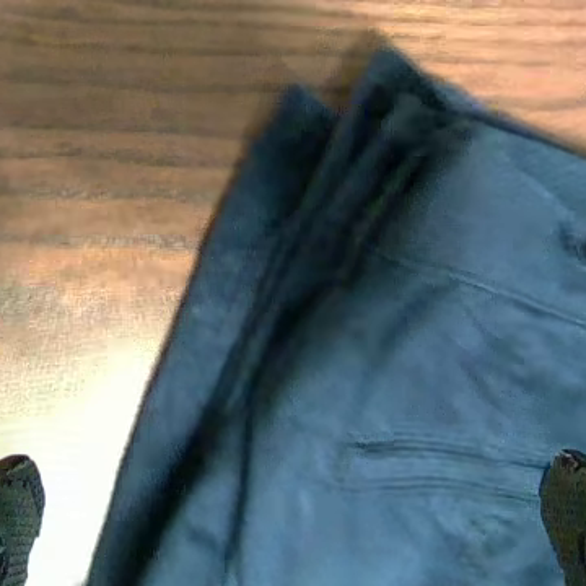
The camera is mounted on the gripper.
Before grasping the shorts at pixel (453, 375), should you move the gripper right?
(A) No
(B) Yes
(B)

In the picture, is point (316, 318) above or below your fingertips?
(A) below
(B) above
(B)

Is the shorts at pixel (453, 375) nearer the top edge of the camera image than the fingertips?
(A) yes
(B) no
(A)

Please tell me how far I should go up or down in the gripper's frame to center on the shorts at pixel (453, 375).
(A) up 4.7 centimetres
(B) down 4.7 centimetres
(B)

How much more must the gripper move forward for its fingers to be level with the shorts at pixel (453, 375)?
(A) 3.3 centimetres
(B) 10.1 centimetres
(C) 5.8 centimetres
(B)

